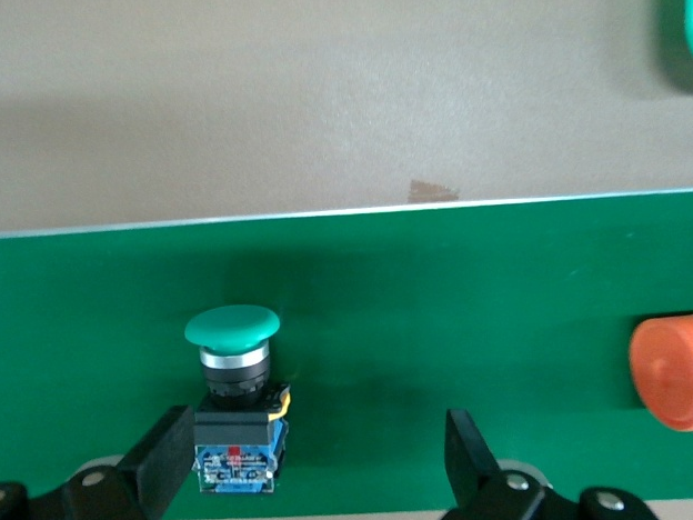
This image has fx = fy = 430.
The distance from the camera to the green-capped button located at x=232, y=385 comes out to 17.6 cm.
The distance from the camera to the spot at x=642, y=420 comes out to 19.5 cm.
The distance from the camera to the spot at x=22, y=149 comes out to 26.2 cm.
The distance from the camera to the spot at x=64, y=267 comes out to 19.2 cm.
